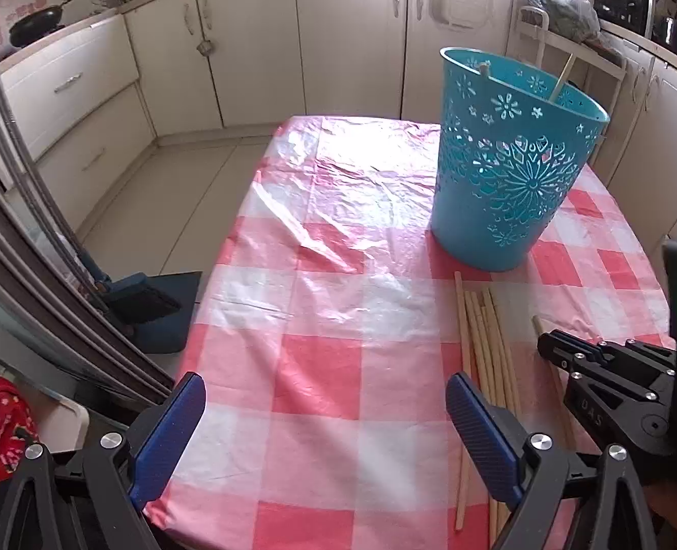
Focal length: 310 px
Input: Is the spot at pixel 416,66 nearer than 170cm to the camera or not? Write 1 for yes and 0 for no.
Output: 1
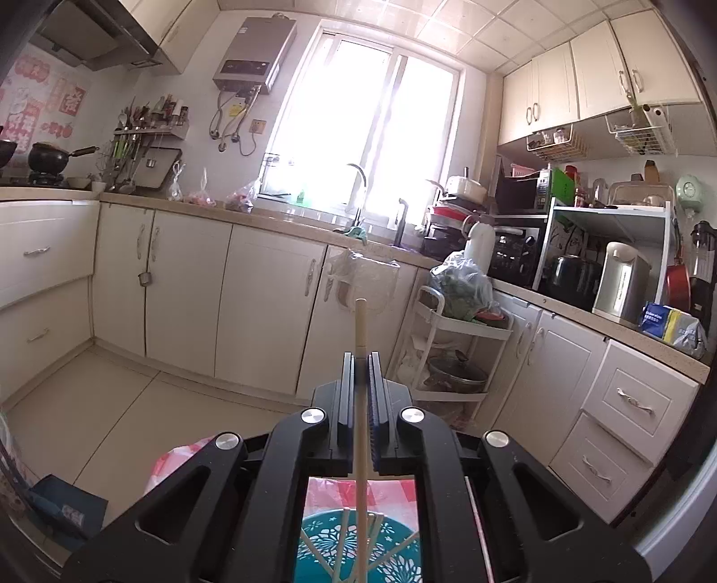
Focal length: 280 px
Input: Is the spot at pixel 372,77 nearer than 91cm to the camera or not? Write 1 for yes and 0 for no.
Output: 0
